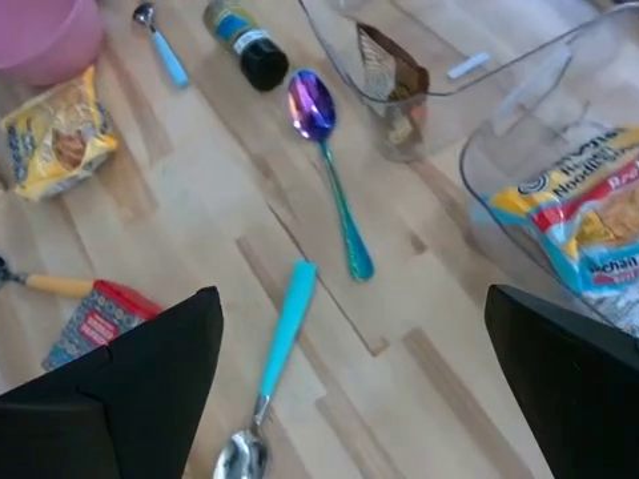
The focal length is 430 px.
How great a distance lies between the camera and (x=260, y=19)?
0.474 m

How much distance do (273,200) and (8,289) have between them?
289 mm

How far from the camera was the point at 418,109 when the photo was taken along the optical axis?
31.9 cm

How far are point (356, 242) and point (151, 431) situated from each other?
0.985ft

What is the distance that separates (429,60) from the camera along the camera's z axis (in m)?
0.407

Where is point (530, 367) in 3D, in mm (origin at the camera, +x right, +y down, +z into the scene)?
(46, 28, 94)

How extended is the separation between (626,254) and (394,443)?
0.199 metres

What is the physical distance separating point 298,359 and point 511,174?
0.230m

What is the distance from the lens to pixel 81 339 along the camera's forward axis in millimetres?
352

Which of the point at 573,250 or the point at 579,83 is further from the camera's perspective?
the point at 579,83

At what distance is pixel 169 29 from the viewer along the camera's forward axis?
50.4cm

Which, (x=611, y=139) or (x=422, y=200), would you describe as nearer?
(x=611, y=139)

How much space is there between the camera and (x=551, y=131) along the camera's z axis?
35.8 centimetres

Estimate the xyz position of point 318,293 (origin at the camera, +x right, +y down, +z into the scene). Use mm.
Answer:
(-1, 45, 362)

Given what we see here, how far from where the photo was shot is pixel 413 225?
14.20 inches

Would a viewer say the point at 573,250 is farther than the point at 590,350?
Yes

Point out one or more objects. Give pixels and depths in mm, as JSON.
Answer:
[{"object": "noodle packet", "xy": [626, 218], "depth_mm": 264}]

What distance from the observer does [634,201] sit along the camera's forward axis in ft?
0.867
